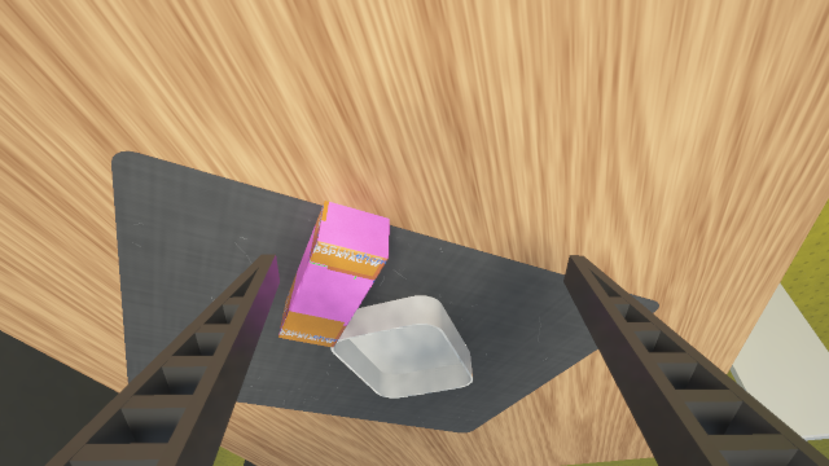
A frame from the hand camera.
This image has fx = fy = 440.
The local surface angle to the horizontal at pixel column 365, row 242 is 90 deg.
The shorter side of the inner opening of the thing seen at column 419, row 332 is 7.3 centimeters.
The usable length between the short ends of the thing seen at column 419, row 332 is 9.6 centimeters.
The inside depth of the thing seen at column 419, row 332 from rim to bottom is 1.9 centimeters.
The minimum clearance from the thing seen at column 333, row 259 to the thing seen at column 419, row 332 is 0.4 centimeters.
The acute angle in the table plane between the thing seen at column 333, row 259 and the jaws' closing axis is 69 deg.
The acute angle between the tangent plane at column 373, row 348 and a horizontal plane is 0 deg.
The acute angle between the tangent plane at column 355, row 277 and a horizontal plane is 0 deg.
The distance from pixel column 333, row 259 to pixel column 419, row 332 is 12.4 centimeters.
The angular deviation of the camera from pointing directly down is 48 deg.
